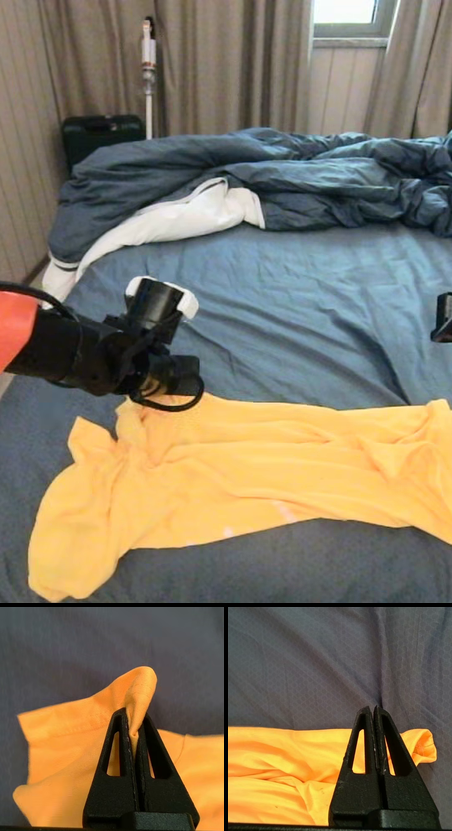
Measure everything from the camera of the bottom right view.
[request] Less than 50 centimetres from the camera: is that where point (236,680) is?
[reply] Yep
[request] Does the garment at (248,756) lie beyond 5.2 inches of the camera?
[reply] Yep
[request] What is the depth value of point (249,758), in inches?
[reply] 10.3 inches
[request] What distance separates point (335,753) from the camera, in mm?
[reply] 239 millimetres
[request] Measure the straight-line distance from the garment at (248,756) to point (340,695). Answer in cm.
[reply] 14.2 centimetres
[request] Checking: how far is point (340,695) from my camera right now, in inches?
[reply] 10.4 inches
